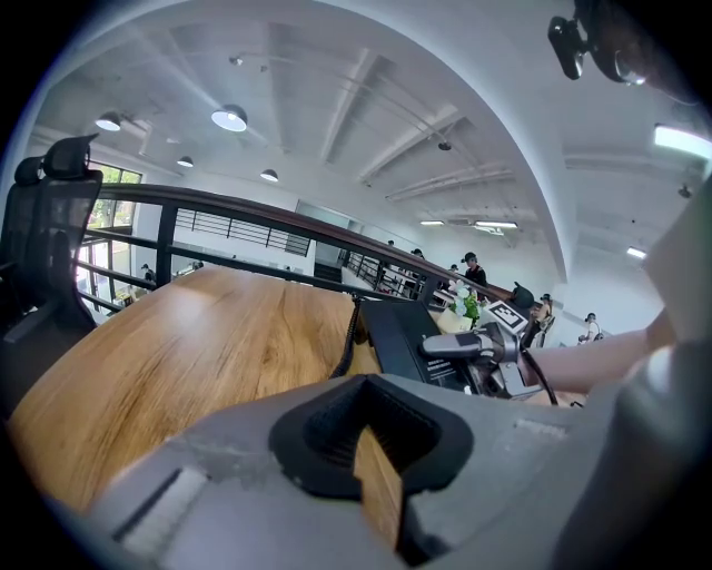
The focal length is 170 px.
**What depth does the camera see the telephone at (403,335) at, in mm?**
~243 mm

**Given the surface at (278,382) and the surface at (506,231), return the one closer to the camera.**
The surface at (278,382)

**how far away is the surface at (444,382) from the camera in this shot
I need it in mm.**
~190 mm

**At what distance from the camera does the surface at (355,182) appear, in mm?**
~5117 mm

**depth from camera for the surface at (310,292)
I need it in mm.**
~538 mm

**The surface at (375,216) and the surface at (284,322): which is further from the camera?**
The surface at (375,216)

